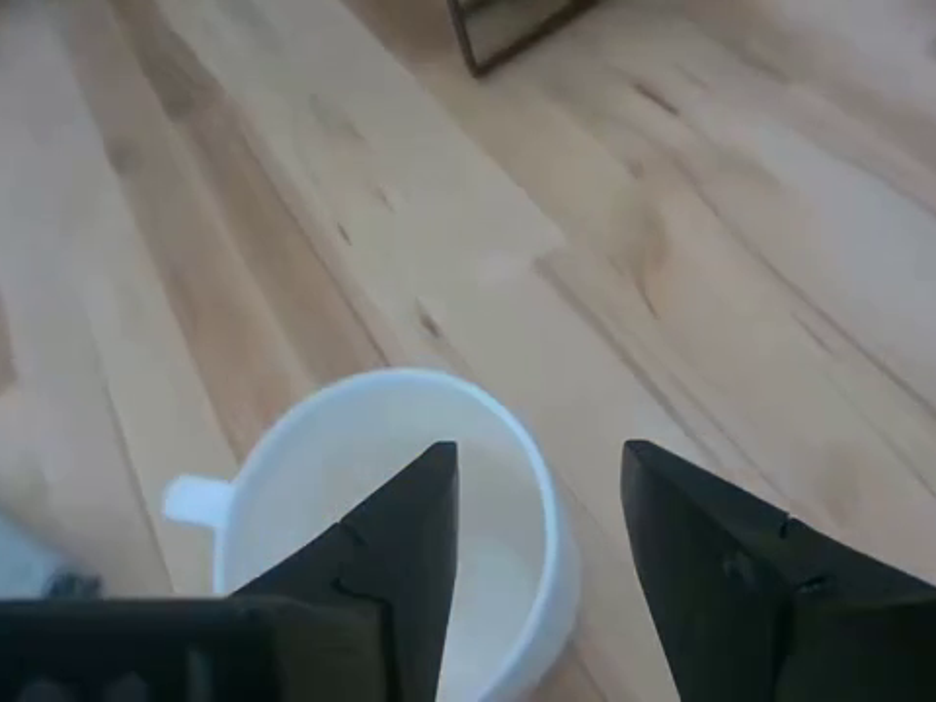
Q1. left/right + up/down from the gripper's centerline to the white mug at (502, 554)
Use centimeters.
A1. left by 0.3cm, down by 9.3cm

Q2. How far does the hand need to go straight ahead to be even with the white mug at (502, 554), in centimeters?
A2. 9.4cm

